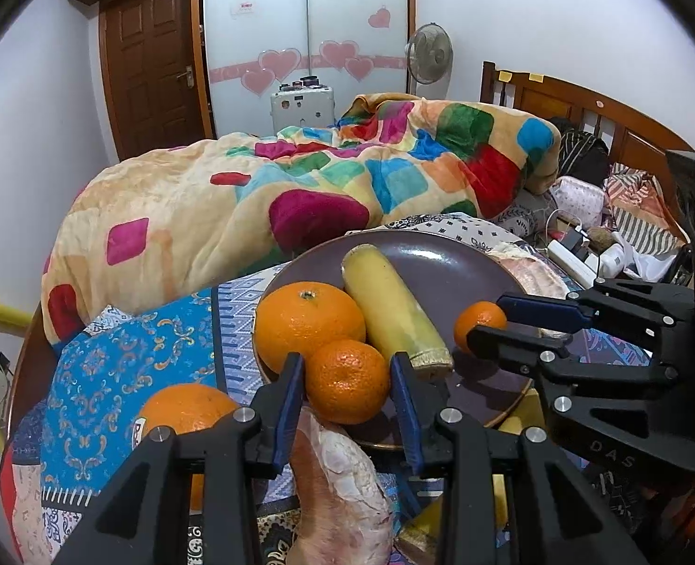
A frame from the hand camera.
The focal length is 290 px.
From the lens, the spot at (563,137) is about 78 centimeters away.
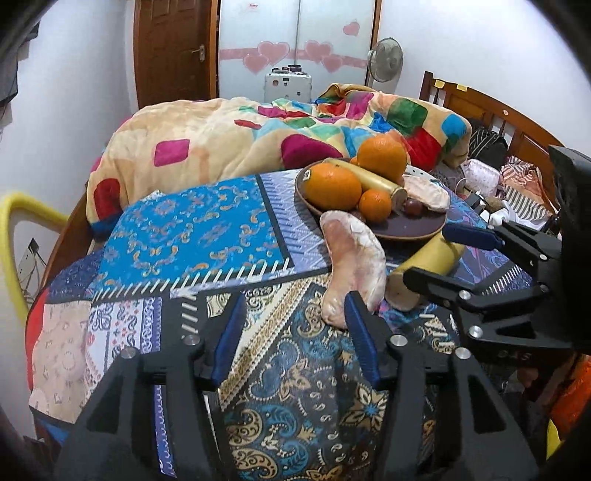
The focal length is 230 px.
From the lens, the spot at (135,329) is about 14 centimeters away.
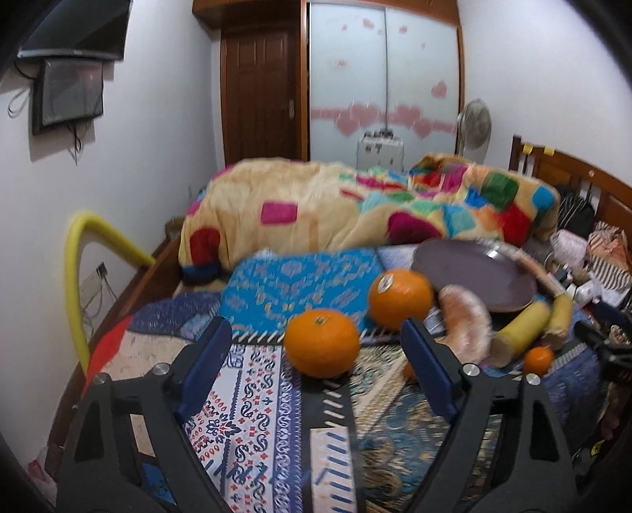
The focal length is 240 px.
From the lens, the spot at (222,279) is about 62 centimeters away.
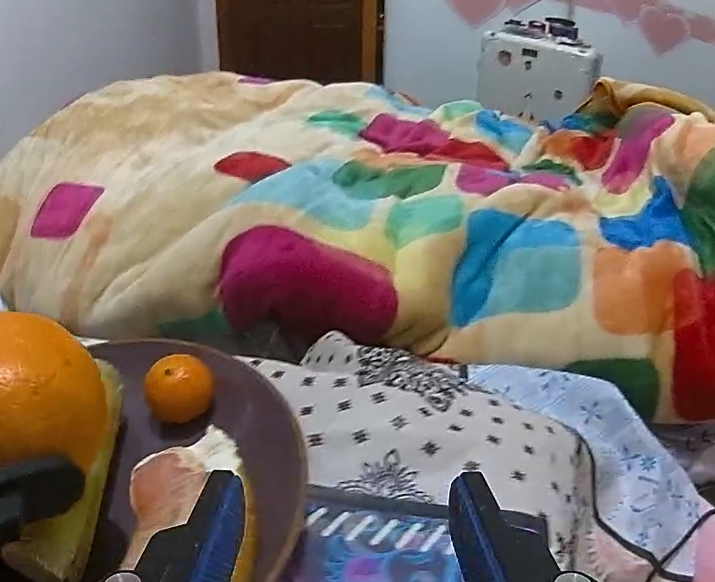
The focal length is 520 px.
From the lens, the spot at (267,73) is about 255 centimeters away.
